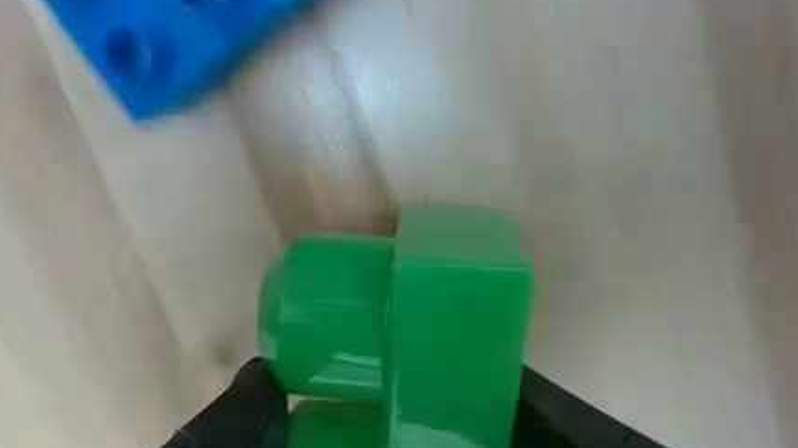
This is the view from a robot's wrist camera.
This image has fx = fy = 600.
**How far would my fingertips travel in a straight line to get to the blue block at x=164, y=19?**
Around 0.072 meters to the blue block at x=164, y=19.

